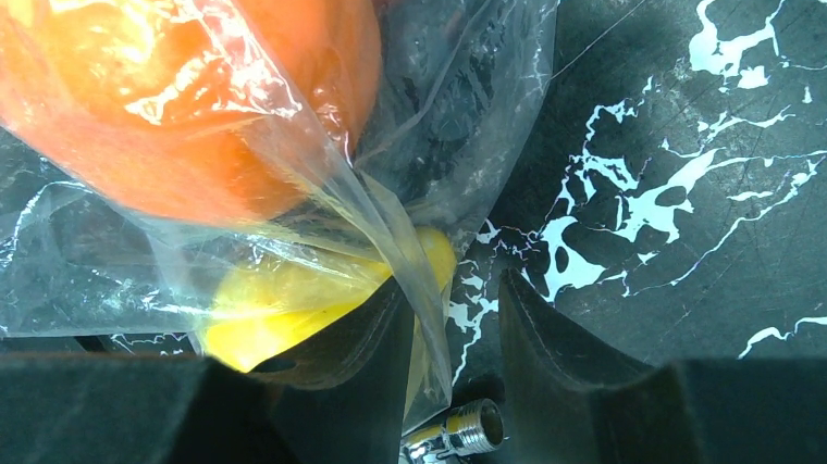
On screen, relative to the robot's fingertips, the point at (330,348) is lower.
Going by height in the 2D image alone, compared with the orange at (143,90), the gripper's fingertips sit lower.
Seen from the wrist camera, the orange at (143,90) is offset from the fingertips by 2.6 in left.
